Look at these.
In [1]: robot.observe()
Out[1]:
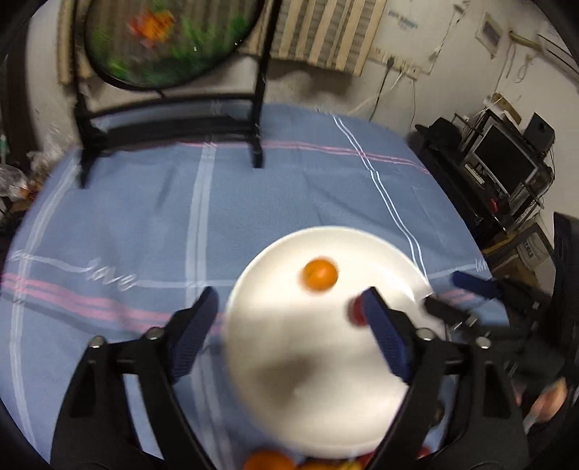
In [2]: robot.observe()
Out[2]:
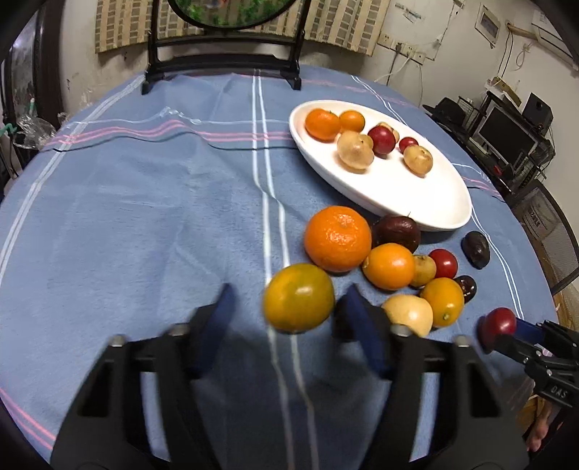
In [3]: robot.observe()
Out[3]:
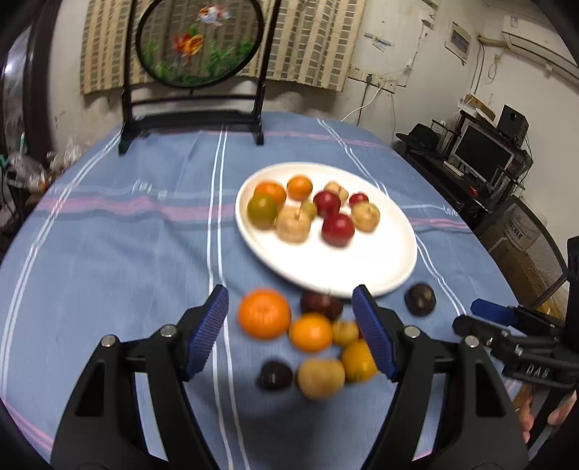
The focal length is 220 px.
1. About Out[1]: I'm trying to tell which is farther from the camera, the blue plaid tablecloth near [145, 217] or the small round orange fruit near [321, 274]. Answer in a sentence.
Given the blue plaid tablecloth near [145, 217] and the small round orange fruit near [321, 274], the farther one from the lens is the blue plaid tablecloth.
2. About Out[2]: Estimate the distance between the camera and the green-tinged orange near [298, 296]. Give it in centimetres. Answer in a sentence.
Along the camera's viewing axis, the green-tinged orange near [298, 296] is 11 cm out.
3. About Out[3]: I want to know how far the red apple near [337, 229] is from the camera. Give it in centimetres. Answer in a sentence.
The red apple near [337, 229] has a depth from the camera of 26 cm.
